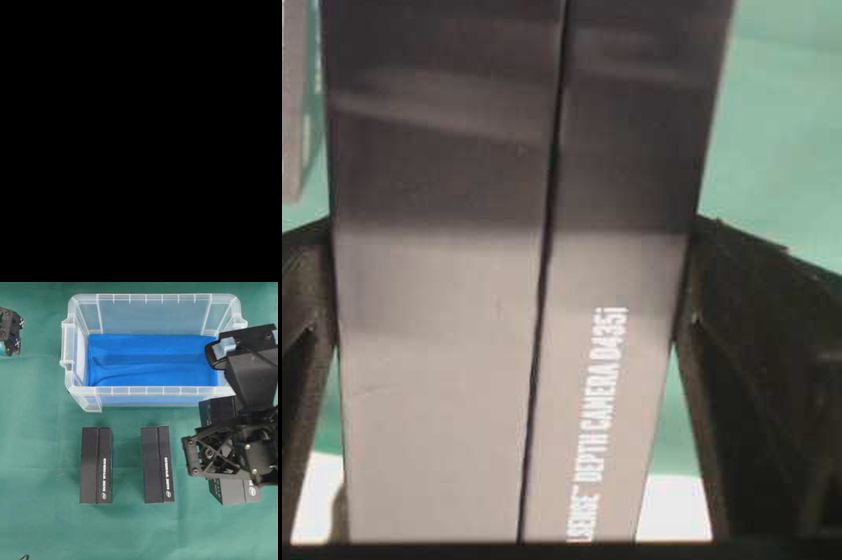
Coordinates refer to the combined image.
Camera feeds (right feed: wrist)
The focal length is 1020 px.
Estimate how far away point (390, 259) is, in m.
0.14
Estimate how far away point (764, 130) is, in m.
0.46
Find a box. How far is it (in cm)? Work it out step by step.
Position in the image: (516, 132)
Opposite edges: (329, 179), (701, 179)
Size in the image = 701 - 329 = 372 px
Physical size: about 4.7 cm
Depth = focal length * physical size / size in the image = 1020 * 4.7 / 372 = 12.9 cm
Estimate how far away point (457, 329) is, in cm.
14.5
